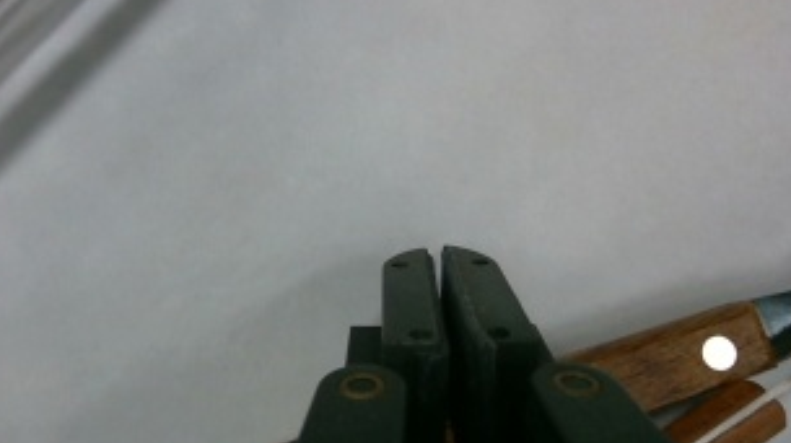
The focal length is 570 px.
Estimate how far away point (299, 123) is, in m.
0.115
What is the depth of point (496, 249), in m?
0.113
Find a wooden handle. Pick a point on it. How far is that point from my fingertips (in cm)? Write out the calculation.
Where the fingertips would meet: pixel (439, 294), depth ≈ 11.4 cm
Wooden handle: pixel (652, 358), depth ≈ 8.8 cm
Ahead = object depth - fingertip depth = 8.8 - 11.4 = -2.6 cm
Right of the fingertips ≈ 3.1 cm
Down from the fingertips ≈ 0.8 cm
Straight-line distance = √(ahead² + right² + down²) = √((-2.6)² + 3.1² + 0.8²) = 4.1 cm
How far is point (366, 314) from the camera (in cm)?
11.0
